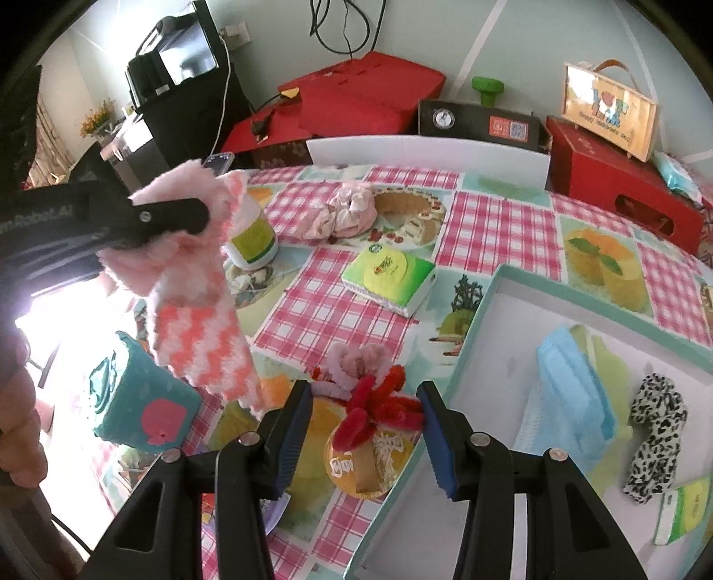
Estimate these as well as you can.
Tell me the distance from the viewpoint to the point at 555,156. 33.9cm
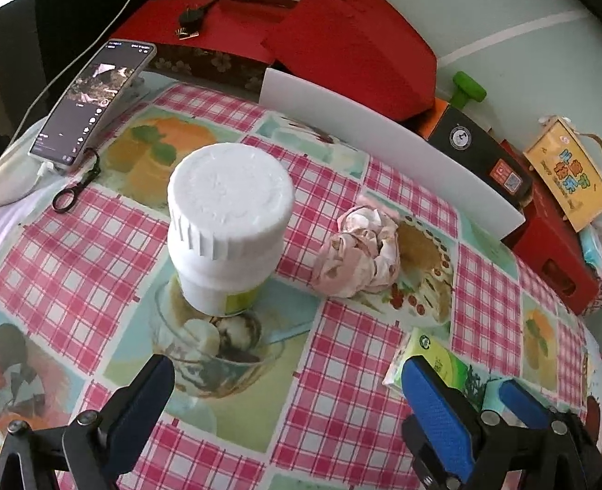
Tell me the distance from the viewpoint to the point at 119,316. 15.4cm
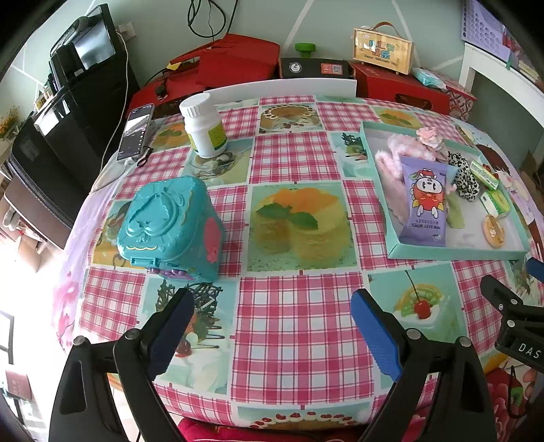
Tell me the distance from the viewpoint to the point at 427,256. 17.5cm
